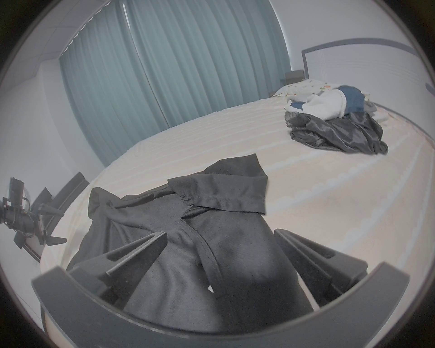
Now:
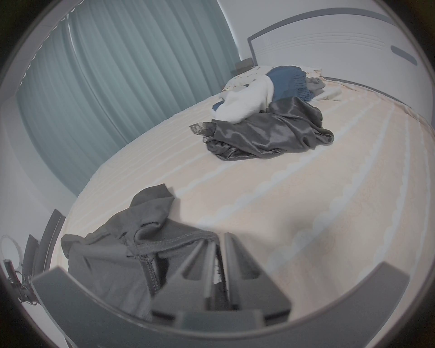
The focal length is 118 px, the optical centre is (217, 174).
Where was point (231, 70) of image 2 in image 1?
[280, 79]
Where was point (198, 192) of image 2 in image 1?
[300, 166]
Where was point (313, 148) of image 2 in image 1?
[376, 154]
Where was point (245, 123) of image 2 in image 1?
[330, 123]
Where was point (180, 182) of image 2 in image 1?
[274, 157]
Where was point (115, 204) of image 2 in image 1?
[179, 170]
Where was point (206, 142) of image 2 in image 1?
[293, 131]
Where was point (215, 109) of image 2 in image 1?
[295, 106]
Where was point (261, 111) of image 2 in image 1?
[338, 117]
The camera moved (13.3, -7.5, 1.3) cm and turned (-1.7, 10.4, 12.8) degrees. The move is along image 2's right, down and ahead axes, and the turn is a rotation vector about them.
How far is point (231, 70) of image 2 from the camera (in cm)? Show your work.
Same point in image 1: (280, 79)
Lens distortion: too large to triangulate
Depth by eye: about 117.2 cm
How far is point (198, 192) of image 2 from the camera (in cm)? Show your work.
Same point in image 1: (300, 166)
Lens distortion: too large to triangulate
Depth by eye: about 18.5 cm
